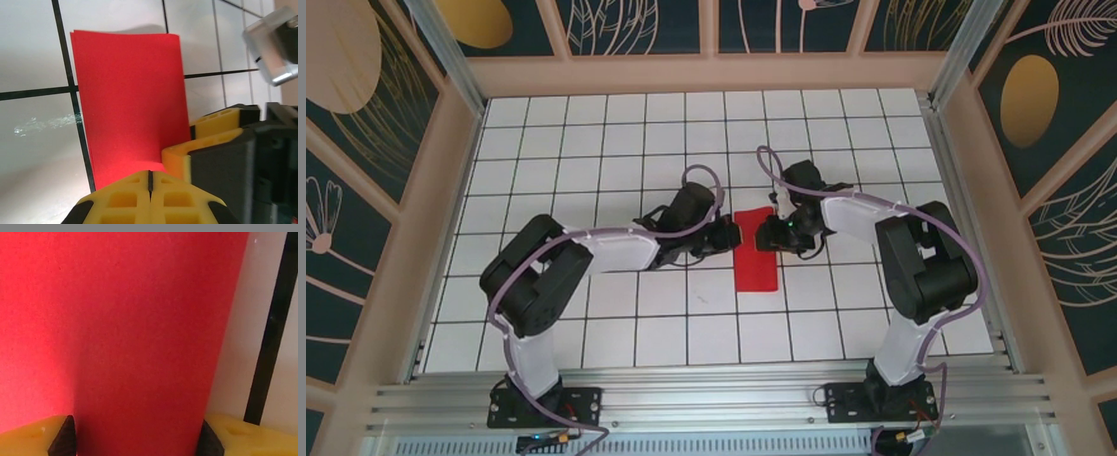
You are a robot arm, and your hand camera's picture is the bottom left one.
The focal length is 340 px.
(1) Find how much the red paper located at (111, 267) is above or below the end effector axis, per the wrist camera.
a) 4.5 cm down b) 4.5 cm up
Solution: b) 4.5 cm up
(2) Sideways, where's the red paper located at (111, 267) compared to the fingertips?
Solution: 0.6 cm to the left
(3) Project the fingertip-to-red paper located at (111, 267) vector onto the approach axis: how long is it?
Solution: 0.7 cm
